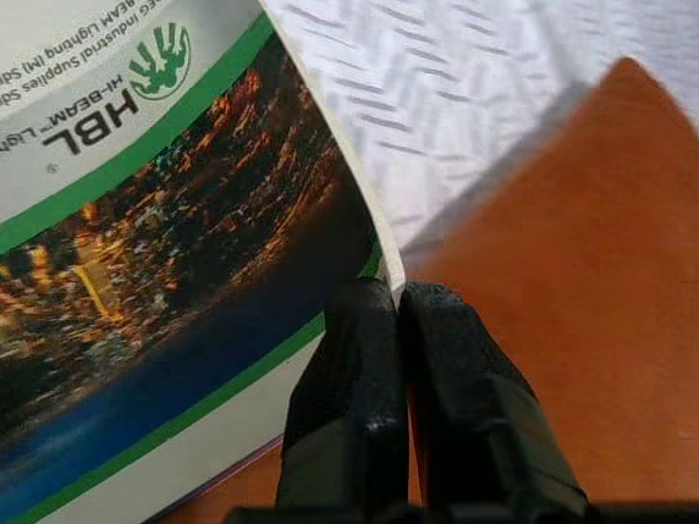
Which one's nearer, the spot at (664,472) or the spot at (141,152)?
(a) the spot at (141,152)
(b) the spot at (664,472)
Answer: a
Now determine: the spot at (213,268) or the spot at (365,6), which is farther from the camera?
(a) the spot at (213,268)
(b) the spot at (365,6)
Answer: b
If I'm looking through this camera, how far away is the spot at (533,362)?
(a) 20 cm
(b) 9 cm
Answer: a
